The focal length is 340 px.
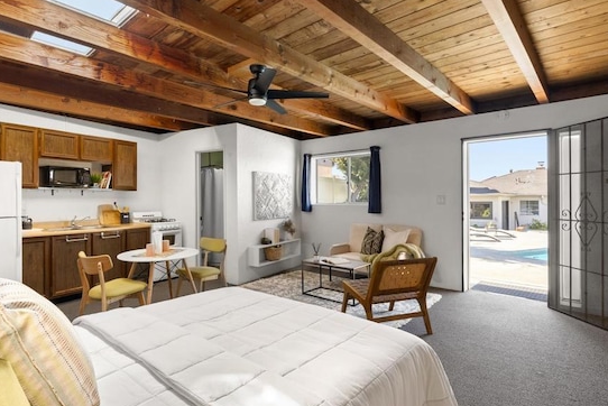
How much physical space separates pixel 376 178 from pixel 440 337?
9.53 feet

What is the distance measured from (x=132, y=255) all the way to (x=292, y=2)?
2840mm

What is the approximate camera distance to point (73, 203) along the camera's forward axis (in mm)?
4932

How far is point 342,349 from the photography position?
138cm

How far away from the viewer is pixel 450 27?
2681mm

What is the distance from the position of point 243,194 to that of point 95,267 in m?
2.50

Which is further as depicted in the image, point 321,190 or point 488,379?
point 321,190

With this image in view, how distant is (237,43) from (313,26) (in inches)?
23.9

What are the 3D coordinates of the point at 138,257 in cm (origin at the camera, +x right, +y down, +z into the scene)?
(-167, 55, 338)

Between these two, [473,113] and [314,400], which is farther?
[473,113]

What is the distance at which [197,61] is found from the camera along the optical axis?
3125 millimetres

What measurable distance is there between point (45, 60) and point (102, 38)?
0.84 m

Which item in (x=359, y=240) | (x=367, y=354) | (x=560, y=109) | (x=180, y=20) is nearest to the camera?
(x=367, y=354)

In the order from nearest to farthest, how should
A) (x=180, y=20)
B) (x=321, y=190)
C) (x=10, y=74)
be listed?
(x=180, y=20), (x=10, y=74), (x=321, y=190)

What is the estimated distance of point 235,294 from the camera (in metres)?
2.18

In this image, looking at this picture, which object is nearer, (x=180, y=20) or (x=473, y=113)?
(x=180, y=20)

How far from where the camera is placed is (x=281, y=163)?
5964 mm

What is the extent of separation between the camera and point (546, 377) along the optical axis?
7.72ft

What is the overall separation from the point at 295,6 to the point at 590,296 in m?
3.99

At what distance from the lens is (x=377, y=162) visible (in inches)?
216

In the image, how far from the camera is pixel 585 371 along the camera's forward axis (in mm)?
2432

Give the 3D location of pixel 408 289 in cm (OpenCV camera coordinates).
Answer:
(97, 81, 312)

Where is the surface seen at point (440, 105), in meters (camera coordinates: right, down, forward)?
(1.94, -1.38, 4.90)
